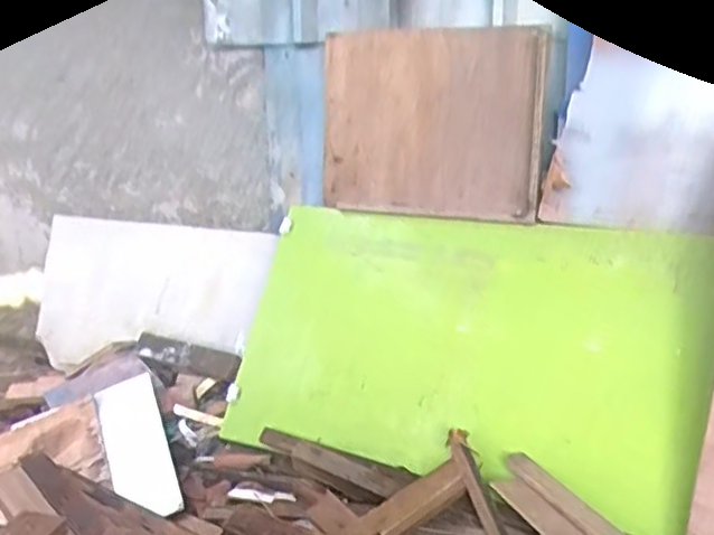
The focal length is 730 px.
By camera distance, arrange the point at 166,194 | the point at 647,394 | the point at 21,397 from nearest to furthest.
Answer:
the point at 647,394
the point at 21,397
the point at 166,194

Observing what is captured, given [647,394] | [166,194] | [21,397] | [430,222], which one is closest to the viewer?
[647,394]

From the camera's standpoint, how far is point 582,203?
146.8cm

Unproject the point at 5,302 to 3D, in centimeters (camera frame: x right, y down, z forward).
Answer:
(-123.9, 12.4, 256.6)

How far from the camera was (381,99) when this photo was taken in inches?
66.44

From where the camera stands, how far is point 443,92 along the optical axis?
1.61 meters

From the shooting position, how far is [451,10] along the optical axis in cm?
160.5

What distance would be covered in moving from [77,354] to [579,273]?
147.5 cm

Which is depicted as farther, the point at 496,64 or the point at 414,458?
the point at 496,64

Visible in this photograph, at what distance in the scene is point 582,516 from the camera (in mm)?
1187

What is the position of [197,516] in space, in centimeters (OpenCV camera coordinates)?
(-30.7, 48.0, 140.4)

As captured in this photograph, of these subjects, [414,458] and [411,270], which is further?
[411,270]

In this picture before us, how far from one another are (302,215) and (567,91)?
2.197 feet

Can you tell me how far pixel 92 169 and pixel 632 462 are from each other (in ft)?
5.73

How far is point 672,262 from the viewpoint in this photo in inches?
54.85

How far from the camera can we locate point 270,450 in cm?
152.9

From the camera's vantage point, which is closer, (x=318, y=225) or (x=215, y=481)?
(x=215, y=481)

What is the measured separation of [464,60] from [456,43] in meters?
0.04

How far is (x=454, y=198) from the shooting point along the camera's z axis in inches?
64.32

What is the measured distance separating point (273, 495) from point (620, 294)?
78.3cm

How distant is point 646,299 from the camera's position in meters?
1.40

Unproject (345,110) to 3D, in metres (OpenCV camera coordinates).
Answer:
(-0.028, -0.372, 1.725)

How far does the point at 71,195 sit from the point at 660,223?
1.74 metres
